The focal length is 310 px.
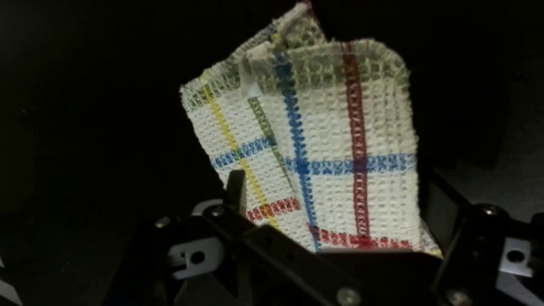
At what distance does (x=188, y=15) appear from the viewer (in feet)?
0.665

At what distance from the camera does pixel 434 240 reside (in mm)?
163

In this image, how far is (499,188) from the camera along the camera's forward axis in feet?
0.503

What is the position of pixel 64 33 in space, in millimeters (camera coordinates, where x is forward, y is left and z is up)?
(265, 178, 102)

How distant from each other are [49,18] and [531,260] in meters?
0.361

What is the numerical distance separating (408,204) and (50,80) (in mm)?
326

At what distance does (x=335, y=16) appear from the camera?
16.2 centimetres

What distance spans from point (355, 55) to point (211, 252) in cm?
10.2

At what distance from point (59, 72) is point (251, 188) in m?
0.221

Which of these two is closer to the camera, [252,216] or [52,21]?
[252,216]

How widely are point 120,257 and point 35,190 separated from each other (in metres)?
0.148

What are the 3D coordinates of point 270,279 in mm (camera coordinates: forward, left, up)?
(85, 1, -34)

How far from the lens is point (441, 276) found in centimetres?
7.7

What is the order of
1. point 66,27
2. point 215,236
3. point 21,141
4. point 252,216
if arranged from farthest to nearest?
1. point 21,141
2. point 66,27
3. point 252,216
4. point 215,236

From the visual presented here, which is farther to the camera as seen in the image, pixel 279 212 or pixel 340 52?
pixel 279 212

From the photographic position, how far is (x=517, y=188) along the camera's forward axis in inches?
5.91

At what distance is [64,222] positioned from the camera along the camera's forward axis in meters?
0.369

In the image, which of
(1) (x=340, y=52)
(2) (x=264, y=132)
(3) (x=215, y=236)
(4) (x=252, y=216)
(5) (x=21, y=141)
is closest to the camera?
(3) (x=215, y=236)

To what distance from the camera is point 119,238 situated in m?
0.324

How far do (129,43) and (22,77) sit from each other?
16.8cm

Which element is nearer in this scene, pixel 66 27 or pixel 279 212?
pixel 279 212

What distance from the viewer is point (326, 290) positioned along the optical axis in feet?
0.235

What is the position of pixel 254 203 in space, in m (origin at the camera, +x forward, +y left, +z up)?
(0.208, 0.013, -0.033)
